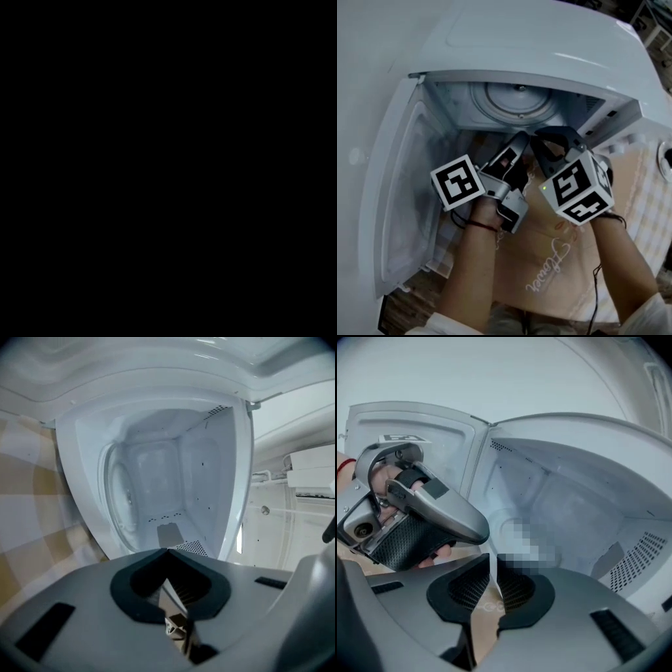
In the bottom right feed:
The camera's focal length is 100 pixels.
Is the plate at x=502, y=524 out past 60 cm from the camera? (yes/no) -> no
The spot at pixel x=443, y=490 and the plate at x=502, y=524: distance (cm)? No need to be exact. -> 19
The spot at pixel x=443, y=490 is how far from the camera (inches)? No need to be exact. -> 3
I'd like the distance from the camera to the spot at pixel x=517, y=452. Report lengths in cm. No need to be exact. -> 23
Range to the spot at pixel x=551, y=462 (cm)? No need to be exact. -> 23
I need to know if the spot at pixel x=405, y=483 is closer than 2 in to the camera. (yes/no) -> no
